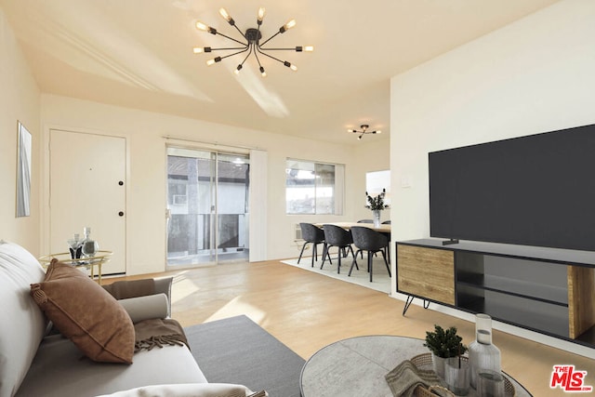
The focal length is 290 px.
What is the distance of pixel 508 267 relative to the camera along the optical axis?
2.41 meters

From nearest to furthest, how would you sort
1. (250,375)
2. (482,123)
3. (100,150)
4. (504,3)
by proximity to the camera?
(250,375), (504,3), (482,123), (100,150)

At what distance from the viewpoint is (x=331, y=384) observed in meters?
1.11

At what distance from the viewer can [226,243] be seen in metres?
5.73

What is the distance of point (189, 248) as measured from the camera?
5332 mm

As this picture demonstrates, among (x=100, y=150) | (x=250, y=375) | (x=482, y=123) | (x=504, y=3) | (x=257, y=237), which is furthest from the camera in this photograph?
(x=257, y=237)

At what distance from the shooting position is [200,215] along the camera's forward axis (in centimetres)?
543

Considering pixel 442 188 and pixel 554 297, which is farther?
pixel 442 188

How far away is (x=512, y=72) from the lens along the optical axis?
8.13 feet

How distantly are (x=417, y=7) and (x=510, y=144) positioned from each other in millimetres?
1289

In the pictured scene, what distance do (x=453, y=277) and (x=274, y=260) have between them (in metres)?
4.00

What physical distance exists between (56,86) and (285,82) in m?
2.99

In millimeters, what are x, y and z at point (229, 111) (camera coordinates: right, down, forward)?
(-1103, -1410, 4746)

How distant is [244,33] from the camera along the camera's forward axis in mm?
2646

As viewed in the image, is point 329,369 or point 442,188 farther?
point 442,188

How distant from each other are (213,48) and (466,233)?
291cm

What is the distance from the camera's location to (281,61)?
10.3 ft

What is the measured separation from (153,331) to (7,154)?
2.35m

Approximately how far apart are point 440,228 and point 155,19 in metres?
3.09

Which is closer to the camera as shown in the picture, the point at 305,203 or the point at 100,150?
the point at 100,150

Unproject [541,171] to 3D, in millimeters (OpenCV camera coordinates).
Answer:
(1766, -195, 2129)

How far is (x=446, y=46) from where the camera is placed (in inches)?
111

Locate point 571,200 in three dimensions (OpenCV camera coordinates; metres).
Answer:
(1.85, 0.01, 1.99)
